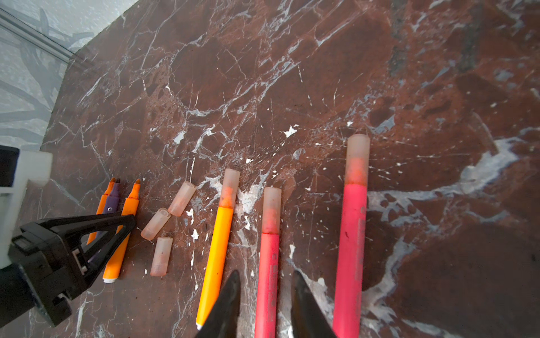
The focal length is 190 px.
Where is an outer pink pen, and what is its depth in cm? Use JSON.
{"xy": [351, 234], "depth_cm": 12.6}
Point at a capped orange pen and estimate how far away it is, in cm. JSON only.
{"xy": [216, 248], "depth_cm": 17.1}
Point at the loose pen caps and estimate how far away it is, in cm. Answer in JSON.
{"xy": [155, 224], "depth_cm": 22.1}
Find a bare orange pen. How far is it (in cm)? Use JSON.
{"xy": [116, 260], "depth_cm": 24.0}
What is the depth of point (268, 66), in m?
0.21
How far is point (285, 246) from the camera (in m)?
0.16
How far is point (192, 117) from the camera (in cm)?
25.4
